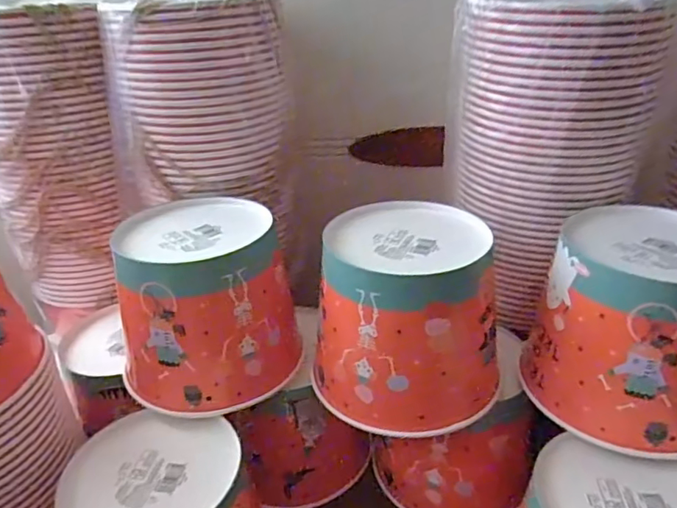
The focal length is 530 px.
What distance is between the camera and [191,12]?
0.456m

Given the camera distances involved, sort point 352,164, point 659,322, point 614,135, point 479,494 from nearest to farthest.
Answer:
point 659,322, point 614,135, point 479,494, point 352,164

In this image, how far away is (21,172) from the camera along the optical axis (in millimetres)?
544

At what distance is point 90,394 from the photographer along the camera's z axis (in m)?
0.518

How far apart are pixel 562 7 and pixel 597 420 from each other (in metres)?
0.308

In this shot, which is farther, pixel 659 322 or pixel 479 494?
pixel 479 494

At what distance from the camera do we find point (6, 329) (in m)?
0.400

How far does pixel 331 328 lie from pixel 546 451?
18.6 cm

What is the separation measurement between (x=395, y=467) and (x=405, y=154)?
1.230 ft

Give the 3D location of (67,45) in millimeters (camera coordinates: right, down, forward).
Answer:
(-258, -198, 508)

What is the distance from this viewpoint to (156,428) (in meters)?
0.442

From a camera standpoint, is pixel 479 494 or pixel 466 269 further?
pixel 479 494

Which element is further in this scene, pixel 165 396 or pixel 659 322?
pixel 165 396

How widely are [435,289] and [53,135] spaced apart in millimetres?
411

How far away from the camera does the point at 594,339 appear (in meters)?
0.386

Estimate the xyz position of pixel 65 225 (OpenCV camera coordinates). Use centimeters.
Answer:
(-29.5, -3.1, 57.8)

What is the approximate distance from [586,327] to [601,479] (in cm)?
11.1

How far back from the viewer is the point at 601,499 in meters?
0.375

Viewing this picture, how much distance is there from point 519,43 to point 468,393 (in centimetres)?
27.7

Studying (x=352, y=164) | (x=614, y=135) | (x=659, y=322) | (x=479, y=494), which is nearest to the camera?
(x=659, y=322)

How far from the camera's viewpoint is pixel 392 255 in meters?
0.410

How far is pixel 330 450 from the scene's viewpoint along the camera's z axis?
50.8 cm

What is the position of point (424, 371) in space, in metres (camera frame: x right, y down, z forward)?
(0.064, 0.087, 0.398)
